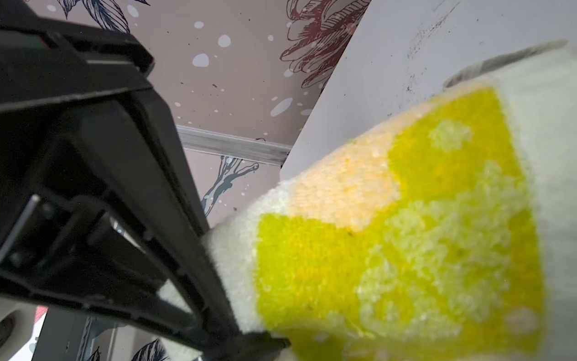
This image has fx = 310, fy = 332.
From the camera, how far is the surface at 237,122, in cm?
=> The camera is 74.6 cm from the surface at 237,122.
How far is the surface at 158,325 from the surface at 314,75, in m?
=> I get 0.626 m.
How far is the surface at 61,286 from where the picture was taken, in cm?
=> It's 8.4 cm away.
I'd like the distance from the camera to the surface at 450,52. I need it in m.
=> I'd say 0.318 m.
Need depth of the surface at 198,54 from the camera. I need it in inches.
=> 23.0 in, roughly.
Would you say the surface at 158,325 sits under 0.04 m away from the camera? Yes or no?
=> No
